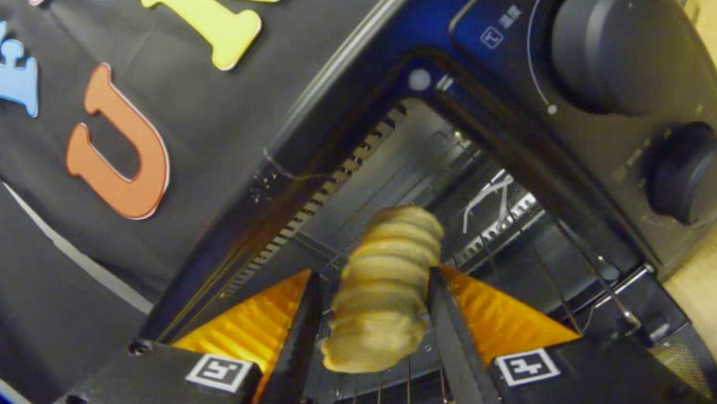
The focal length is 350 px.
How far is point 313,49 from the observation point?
42.4cm

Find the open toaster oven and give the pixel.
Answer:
(535, 99)

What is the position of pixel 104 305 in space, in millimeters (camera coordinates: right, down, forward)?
(-635, 337, 671)

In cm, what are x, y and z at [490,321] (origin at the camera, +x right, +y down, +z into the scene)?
(4.3, 4.8, 10.6)

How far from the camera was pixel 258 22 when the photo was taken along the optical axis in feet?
1.40

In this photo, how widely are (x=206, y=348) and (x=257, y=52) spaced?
1.540 ft

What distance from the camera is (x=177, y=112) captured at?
1.669 feet

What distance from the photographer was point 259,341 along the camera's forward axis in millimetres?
100

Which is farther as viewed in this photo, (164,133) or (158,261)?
(158,261)

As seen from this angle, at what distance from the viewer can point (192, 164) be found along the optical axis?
539 mm

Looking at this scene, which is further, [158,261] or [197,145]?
[158,261]

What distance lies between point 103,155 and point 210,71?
351mm

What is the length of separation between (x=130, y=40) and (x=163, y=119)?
0.20m

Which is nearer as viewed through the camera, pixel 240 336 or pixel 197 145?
pixel 240 336

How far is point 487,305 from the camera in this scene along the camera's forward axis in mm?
116

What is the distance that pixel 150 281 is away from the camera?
2.350ft

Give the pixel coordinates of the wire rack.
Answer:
(386, 386)

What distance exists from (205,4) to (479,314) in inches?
23.10

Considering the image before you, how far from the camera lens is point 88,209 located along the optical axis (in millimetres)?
647
